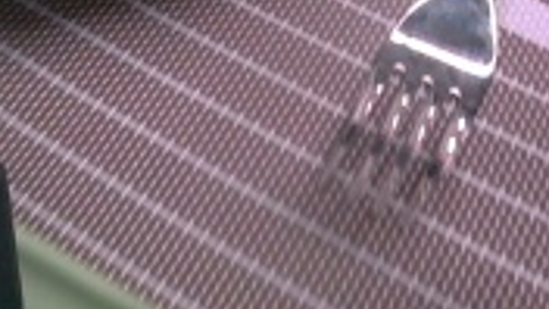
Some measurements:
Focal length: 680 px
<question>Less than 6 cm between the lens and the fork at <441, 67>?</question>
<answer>No</answer>
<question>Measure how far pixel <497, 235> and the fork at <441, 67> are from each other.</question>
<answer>approx 3.8 cm</answer>
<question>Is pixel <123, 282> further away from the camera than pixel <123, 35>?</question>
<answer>No</answer>
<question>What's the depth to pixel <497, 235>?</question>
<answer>Maybe 13.1 cm.</answer>
